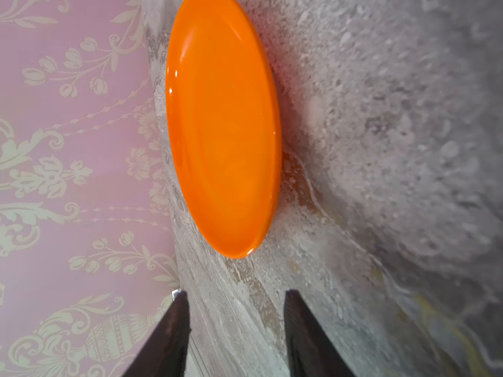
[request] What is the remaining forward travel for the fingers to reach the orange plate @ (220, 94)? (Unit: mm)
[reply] 81mm
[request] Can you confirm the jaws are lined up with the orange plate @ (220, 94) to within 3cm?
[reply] nope
